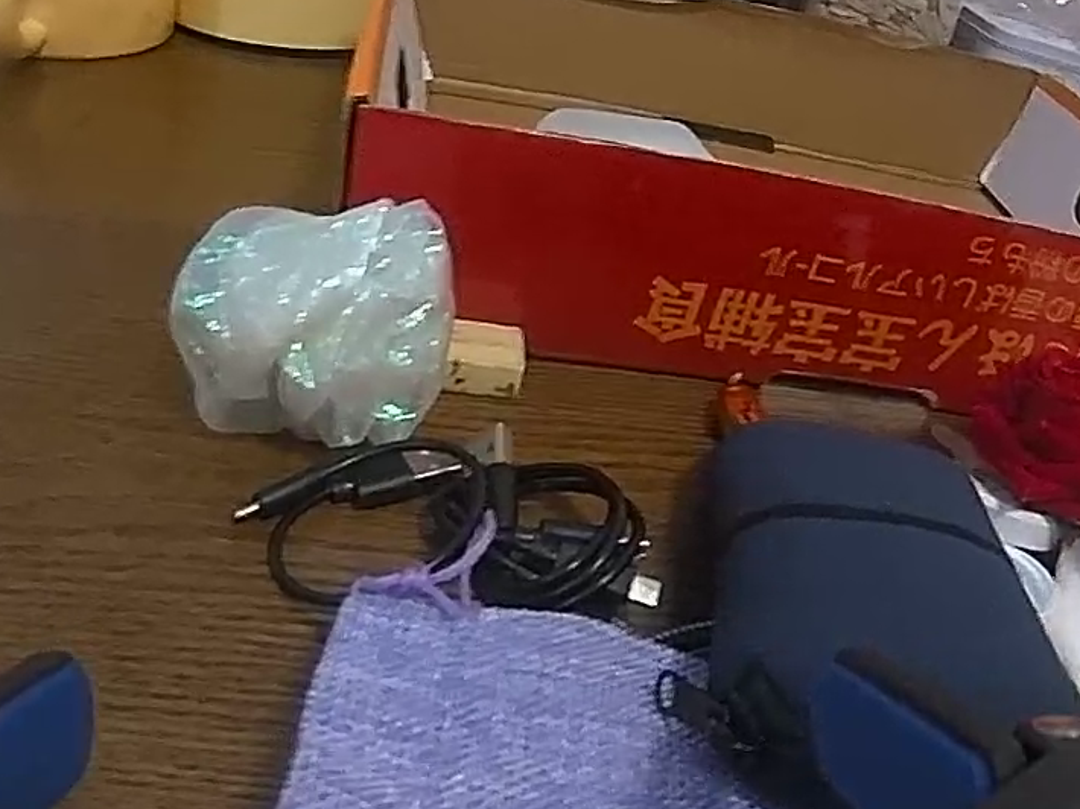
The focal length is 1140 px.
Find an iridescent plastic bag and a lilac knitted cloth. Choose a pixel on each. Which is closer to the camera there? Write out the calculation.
Iridescent plastic bag: at (308, 323), depth: about 25.1 cm
Lilac knitted cloth: at (493, 797), depth: about 17.4 cm
Compare the depths: 17.4 < 25.1
Closer to the camera: lilac knitted cloth
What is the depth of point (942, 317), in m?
0.320
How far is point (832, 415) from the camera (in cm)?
32.8
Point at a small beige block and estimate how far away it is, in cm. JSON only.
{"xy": [484, 358], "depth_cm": 30.9}
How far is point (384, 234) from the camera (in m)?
0.259
